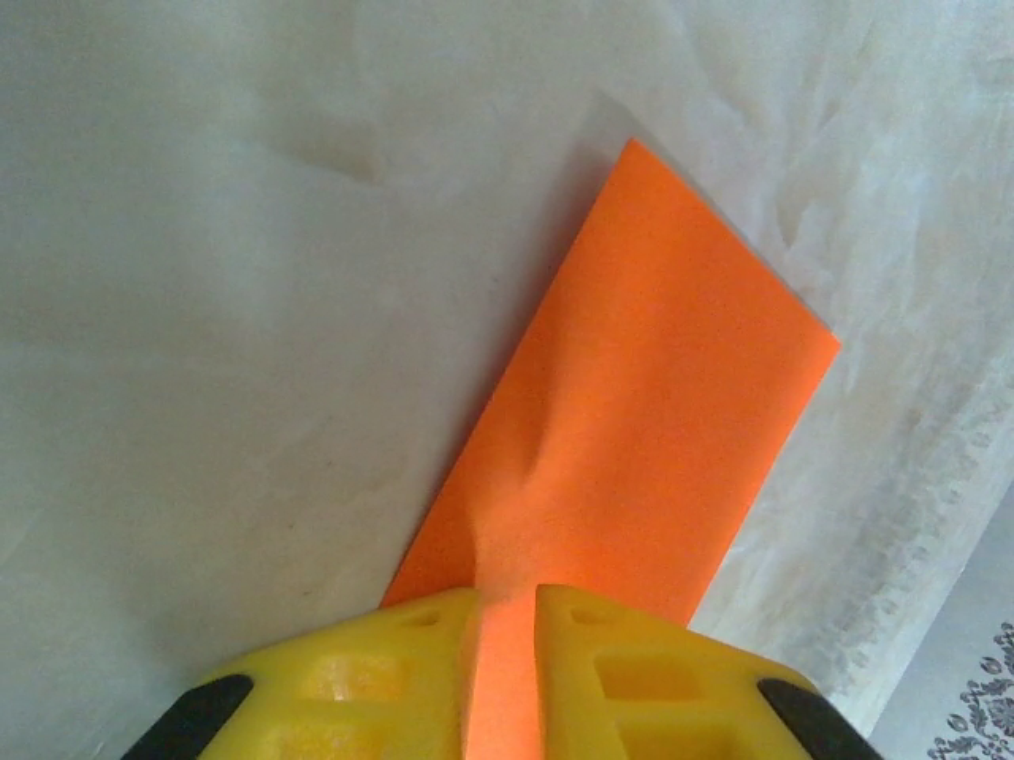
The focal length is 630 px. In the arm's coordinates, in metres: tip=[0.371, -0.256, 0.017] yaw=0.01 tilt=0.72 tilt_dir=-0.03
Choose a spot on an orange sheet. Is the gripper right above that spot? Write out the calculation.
Orange sheet: at (663, 372)
Where the gripper would land: (492, 604)
Offset right in the image ≈ 0.036 m
Offset up in the image ≈ 0.029 m
Image right, in the arm's axes = (cos(yaw), sin(yaw)) = (cos(0.01), sin(0.01)) = (1.000, 0.010)
Image up, in the arm's axes = (-sin(yaw), cos(yaw)) = (-0.010, 1.000)
Move = offset right * image right + offset up * image up = 0.036 * (1.000, 0.010) + 0.029 * (-0.010, 1.000) = (0.036, 0.029) m
Goal = tip + move = (0.371, -0.256) + (0.036, 0.029) = (0.407, -0.227) m
Distance to move = sqrt(0.036^2 + 0.029^2) = 0.046 m
Lined up (within 0.02 m)? 0.046 >= 0.02, so no
